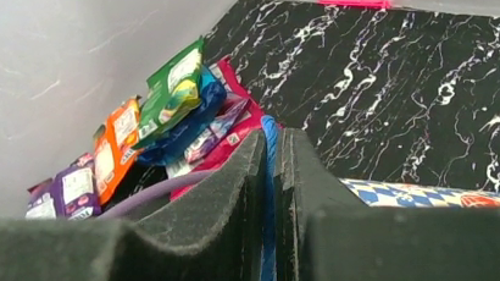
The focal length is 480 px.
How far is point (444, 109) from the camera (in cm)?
67.5
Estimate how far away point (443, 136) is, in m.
0.642
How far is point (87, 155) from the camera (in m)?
0.844
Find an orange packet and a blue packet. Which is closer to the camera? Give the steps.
Orange packet: at (117, 135), depth ≈ 82.3 cm
Blue packet: at (171, 145), depth ≈ 71.1 cm
Compare the depths: 71.1 < 82.3
Closer to the camera: blue packet
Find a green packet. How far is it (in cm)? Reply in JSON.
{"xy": [173, 84], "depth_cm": 72.1}
